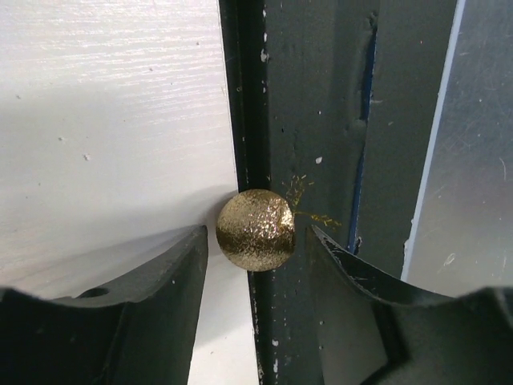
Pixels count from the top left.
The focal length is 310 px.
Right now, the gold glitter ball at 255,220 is 1.2 cm from the gripper tips.
